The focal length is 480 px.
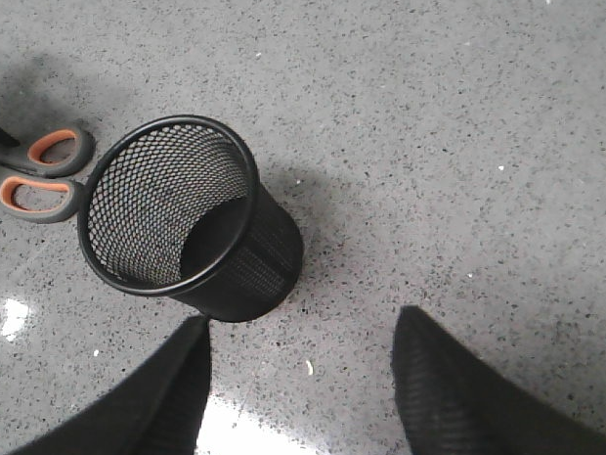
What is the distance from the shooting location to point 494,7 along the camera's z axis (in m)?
0.33

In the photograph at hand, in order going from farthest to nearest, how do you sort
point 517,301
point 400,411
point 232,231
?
point 232,231 > point 517,301 > point 400,411

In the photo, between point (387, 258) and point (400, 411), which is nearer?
point (400, 411)

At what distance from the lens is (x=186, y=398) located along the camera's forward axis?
91 millimetres

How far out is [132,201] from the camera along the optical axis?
25.5cm

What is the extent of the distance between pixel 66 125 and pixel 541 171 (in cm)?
33.9

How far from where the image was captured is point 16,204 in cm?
36.4

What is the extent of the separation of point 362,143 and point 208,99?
0.408 ft

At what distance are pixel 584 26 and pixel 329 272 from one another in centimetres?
22.5

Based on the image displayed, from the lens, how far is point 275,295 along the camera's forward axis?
0.27 metres

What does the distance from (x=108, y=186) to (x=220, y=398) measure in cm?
13.3

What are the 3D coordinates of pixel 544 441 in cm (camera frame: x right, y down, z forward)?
(3.1, 2.8, 6.3)

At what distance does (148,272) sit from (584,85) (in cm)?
27.8

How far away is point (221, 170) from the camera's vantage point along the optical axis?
27.4cm

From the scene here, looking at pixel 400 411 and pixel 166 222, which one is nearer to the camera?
pixel 400 411

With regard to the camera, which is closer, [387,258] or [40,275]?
[387,258]

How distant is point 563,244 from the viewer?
0.26 m

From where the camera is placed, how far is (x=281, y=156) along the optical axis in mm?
324

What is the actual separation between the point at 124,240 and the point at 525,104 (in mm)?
247

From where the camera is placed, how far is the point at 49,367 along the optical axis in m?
0.31

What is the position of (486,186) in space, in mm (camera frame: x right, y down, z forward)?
(108, -24, 282)

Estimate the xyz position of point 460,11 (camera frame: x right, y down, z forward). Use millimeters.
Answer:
(109, -150, 331)

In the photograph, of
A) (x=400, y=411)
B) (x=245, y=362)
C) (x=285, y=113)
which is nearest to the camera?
(x=400, y=411)
